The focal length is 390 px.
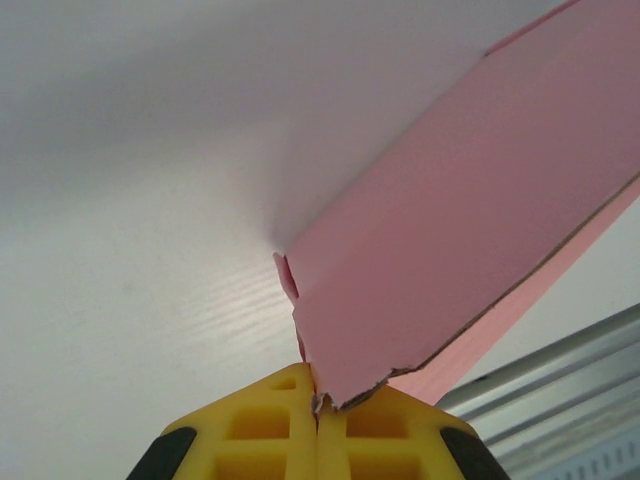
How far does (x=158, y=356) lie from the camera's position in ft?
0.67

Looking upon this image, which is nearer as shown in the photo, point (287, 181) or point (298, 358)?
point (287, 181)

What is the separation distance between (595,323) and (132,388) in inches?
11.70

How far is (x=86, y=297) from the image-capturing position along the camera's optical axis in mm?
189

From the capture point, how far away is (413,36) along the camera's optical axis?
0.19 meters

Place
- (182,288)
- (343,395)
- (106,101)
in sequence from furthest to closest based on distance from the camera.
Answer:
(182,288)
(106,101)
(343,395)

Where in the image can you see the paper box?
(460, 250)

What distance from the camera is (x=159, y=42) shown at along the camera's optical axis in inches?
6.61

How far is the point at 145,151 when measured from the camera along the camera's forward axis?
17.8 centimetres

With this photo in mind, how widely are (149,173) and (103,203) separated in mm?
25

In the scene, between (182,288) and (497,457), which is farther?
(497,457)

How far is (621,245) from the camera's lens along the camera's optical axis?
0.831ft

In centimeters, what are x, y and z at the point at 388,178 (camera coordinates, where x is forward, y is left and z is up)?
(18.4, -3.4, 2.9)

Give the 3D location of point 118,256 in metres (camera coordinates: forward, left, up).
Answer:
(0.188, 0.095, -0.008)

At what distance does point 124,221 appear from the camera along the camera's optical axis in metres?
0.18

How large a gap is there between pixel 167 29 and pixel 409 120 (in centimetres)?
12.0

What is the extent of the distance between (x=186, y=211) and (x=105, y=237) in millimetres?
39

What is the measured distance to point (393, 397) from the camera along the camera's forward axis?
0.07 m
